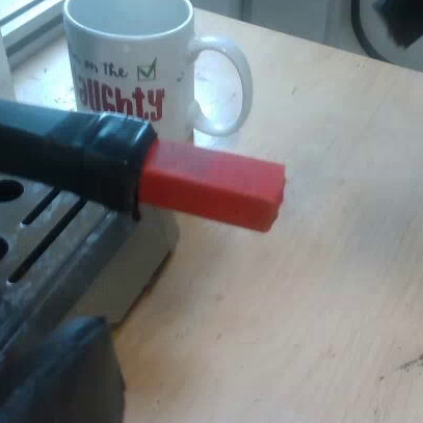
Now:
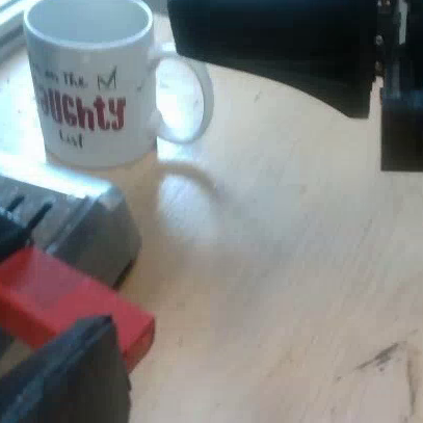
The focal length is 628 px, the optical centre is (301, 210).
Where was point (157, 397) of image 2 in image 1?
[195, 392]
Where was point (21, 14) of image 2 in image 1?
[59, 5]
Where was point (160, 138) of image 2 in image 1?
[197, 130]
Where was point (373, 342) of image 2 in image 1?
[417, 342]
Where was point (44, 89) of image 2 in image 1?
[83, 80]
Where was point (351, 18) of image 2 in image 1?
moved
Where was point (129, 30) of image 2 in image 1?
[170, 22]
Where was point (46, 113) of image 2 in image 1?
[84, 103]
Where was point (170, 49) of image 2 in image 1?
[211, 40]
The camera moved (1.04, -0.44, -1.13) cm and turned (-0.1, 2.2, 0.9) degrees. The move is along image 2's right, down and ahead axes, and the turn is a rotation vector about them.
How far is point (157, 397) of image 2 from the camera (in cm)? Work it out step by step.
In image 1: (195, 392)
Lens distortion: small
Corrected for the turn = (195, 392) rotated by (0.1, -2.2, -0.9) degrees = (173, 394)
Shift in x = 173 - 157 = 16 px
Pixels from centre = 173 - 301 = -128 px
Depth = (focal length * move right - pixels from centre * move ahead) / shift = (628 * 1.04 - (-128) * (-1.13)) / 16 = (653.12 - 144.64) / 16 = 508.48 / 16 = 31.8 cm
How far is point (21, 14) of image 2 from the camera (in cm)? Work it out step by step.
In image 1: (59, 5)
Lens distortion: small
Corrected for the turn = (59, 5) rotated by (0.1, -2.2, -0.9) degrees = (27, 5)
Shift in y = 5 - 14 = -9 px, too small to triangulate
Depth by eye: about 54.5 cm
